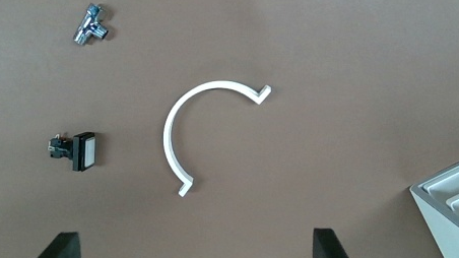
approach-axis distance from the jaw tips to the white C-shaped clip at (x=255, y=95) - 38.7 cm
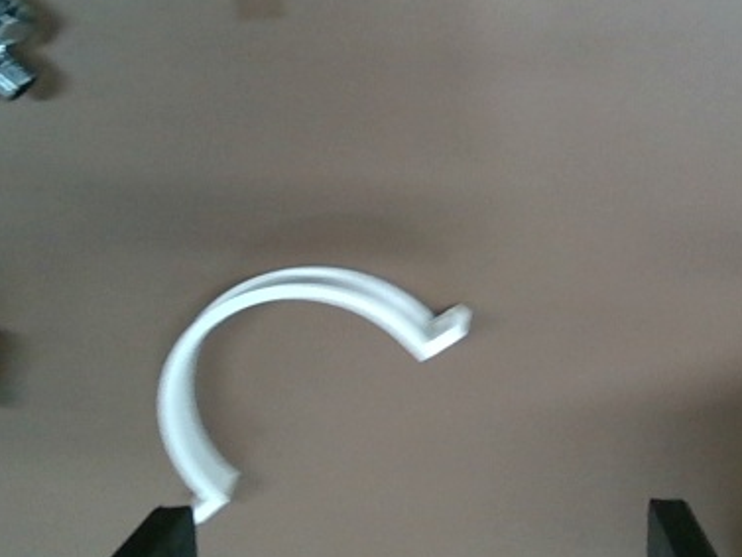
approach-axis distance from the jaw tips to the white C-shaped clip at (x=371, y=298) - 23.8 cm
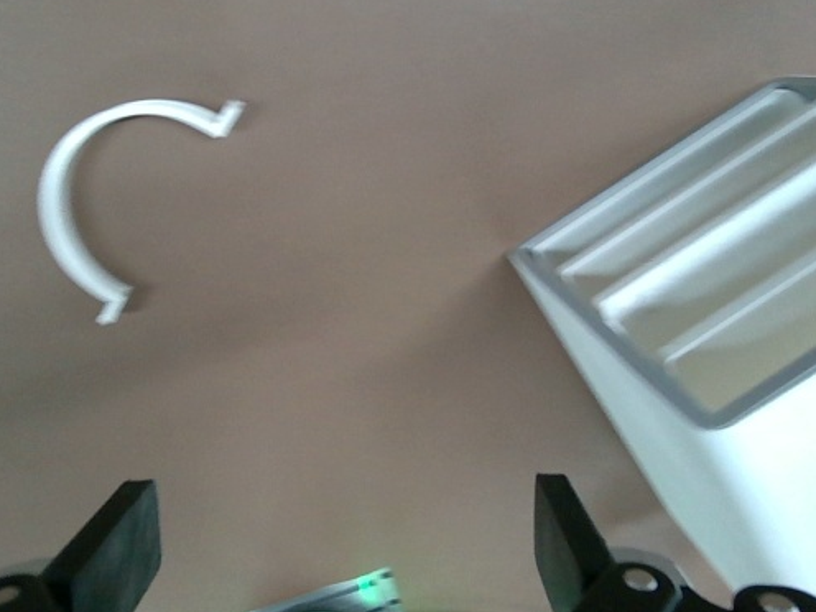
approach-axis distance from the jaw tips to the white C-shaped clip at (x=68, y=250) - 31.5 cm
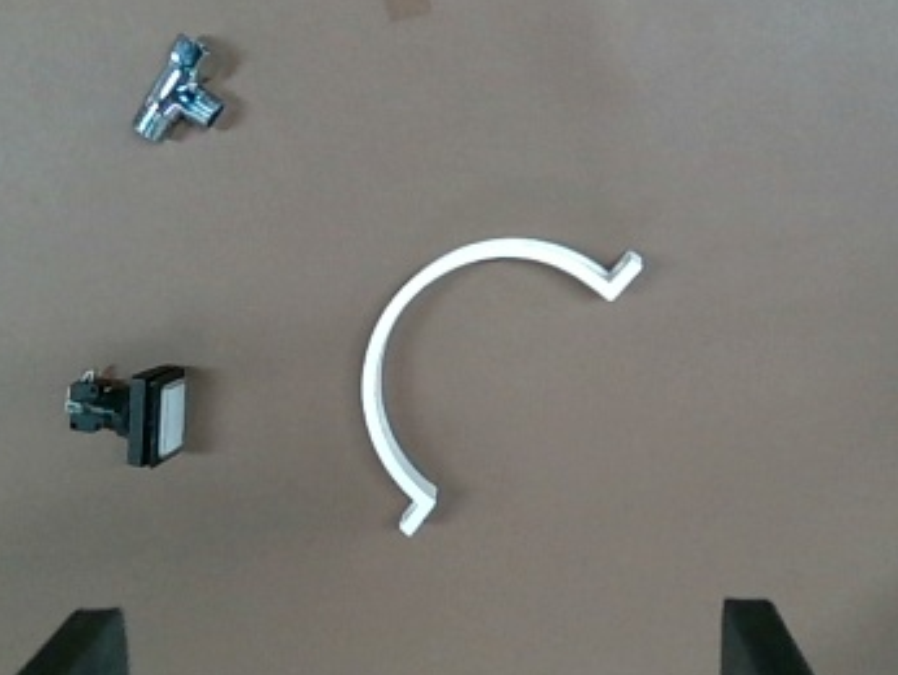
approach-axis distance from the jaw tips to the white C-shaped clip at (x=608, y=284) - 37.9 cm
